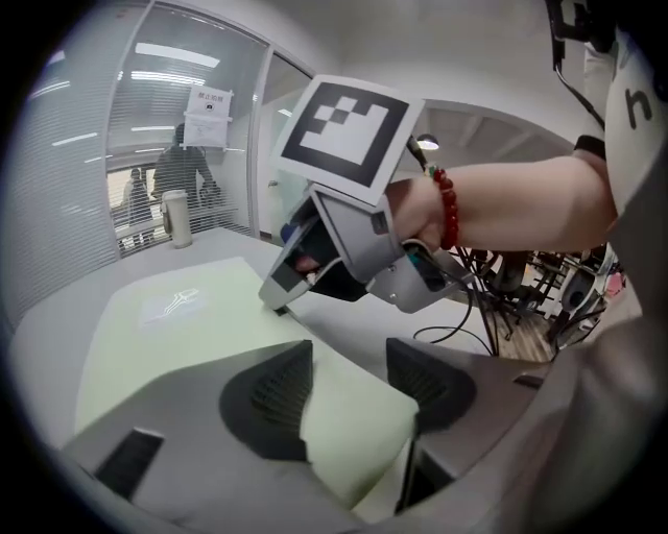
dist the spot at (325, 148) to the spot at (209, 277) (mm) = 215
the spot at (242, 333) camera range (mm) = 118
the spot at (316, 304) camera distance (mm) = 248
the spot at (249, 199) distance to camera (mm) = 1134
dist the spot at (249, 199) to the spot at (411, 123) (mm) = 1401
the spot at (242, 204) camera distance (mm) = 1113
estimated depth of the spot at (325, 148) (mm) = 84
